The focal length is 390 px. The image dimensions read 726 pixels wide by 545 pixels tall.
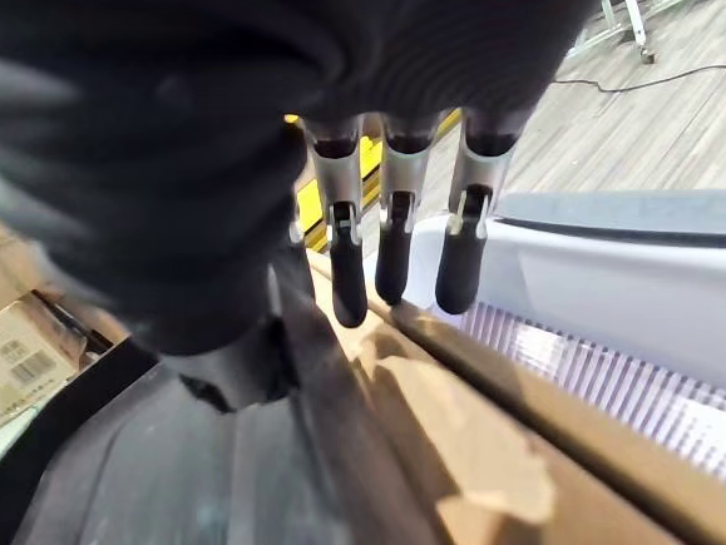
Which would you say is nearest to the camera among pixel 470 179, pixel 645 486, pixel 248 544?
pixel 645 486

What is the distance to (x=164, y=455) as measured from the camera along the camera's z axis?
0.15 metres

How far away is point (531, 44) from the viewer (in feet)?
0.24

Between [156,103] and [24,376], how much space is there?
1294mm

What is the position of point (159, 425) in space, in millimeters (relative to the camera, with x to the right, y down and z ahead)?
(-93, 70, 172)

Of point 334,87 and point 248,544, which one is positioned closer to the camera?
point 334,87

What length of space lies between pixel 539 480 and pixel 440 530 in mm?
24

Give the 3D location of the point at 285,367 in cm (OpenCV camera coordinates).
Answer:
(-2.2, 2.6, 10.6)

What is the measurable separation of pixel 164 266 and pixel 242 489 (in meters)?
0.08

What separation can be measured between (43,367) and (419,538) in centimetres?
133.6

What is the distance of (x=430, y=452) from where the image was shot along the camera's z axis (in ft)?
0.32

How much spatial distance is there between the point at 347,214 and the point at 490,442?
8.3 centimetres

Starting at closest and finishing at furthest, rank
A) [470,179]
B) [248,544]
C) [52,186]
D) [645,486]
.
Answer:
[52,186]
[645,486]
[248,544]
[470,179]

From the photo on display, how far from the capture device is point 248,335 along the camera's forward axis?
8.4 centimetres

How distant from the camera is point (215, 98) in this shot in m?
0.05

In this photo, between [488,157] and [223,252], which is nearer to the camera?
[223,252]

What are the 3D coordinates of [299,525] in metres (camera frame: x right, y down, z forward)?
(-0.016, 0.062, 0.093)

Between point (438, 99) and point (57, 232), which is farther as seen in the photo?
point (438, 99)

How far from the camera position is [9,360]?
0.94 meters

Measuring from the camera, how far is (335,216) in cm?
13.8

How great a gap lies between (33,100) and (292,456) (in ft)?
0.32

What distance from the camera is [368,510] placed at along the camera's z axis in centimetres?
9.0

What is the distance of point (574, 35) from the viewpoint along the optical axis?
0.08 metres
